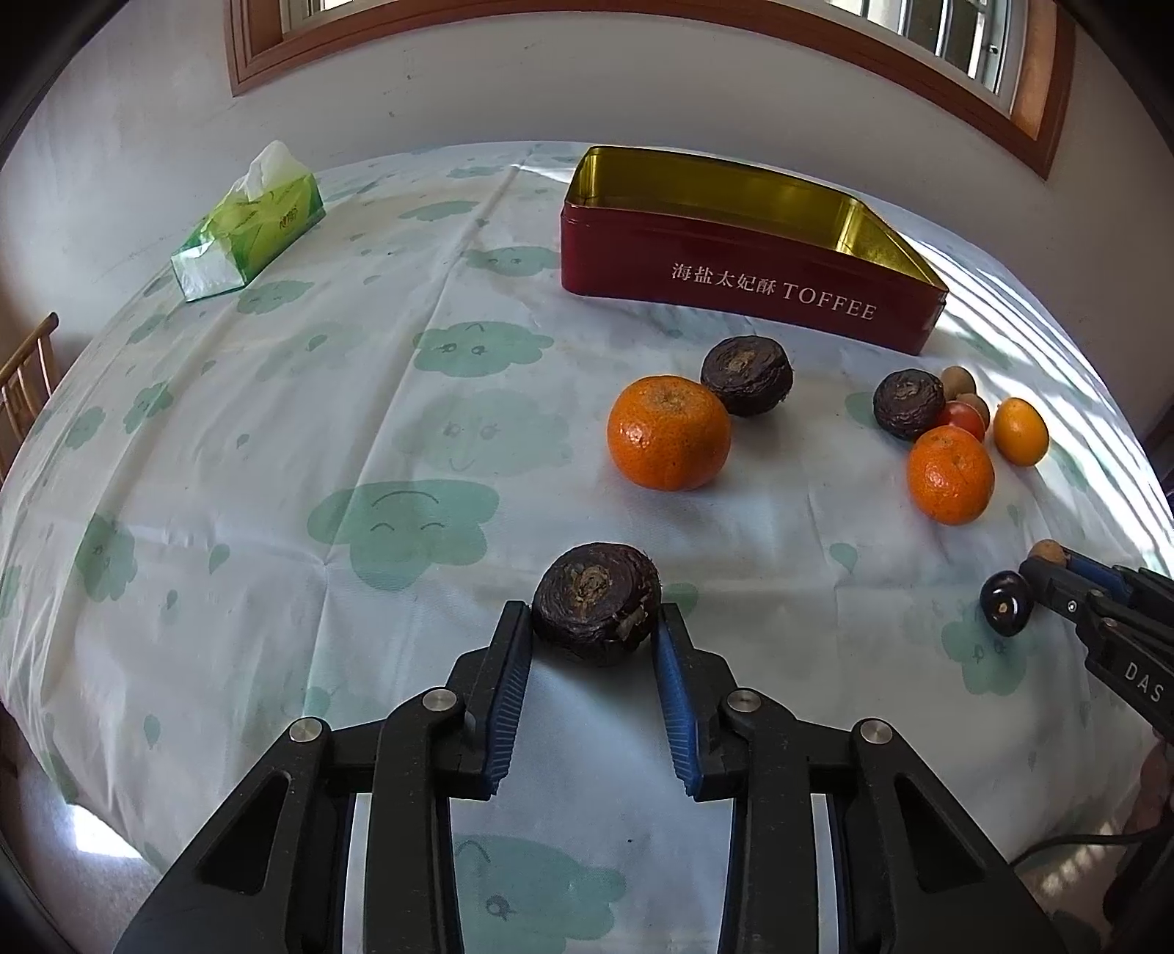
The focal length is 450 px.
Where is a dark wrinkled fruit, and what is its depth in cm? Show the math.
Location: (596, 604)
Opposite edges: (545, 573), (655, 625)
Span in the image = √((655 − 545)² + (625 − 573)²) = 122 px
Actual span ≈ 3.3 cm
Distance from the camera = focal length × actual span ÷ span in the image = 450 × 3.3 ÷ 122 = 12.2 cm
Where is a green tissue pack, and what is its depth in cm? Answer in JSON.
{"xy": [250, 224], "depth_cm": 23.6}
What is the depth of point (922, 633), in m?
0.127
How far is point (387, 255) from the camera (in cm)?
26.2
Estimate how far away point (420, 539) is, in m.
0.143
